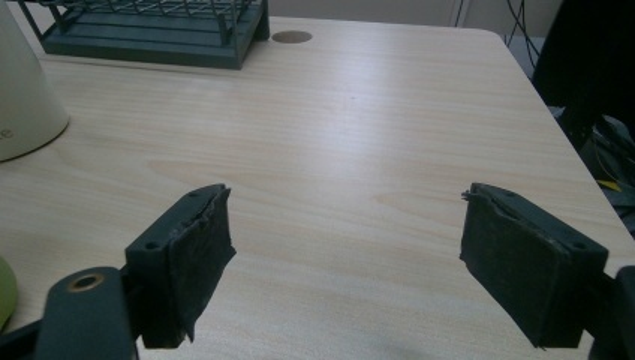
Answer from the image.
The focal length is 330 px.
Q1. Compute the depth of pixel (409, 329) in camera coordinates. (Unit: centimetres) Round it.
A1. 13 centimetres

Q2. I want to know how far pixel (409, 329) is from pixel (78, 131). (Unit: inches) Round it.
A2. 10 inches

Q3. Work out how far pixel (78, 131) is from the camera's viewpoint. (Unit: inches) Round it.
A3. 9 inches

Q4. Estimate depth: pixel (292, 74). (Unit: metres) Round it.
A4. 0.31 metres

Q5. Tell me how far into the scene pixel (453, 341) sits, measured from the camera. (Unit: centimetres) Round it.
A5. 13 centimetres

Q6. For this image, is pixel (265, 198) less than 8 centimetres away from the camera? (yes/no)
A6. No

